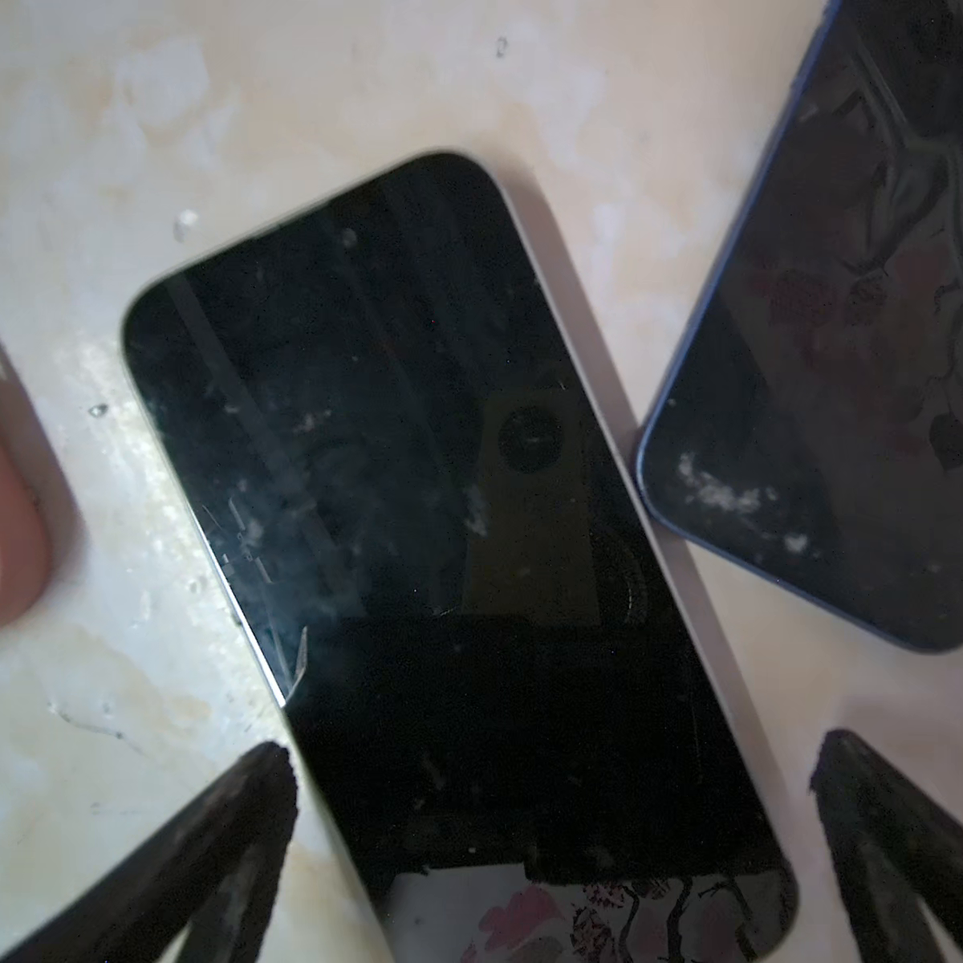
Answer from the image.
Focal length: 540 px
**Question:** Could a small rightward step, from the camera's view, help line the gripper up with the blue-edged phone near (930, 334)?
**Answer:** yes

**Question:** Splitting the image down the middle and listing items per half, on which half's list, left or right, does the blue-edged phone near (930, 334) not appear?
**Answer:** left

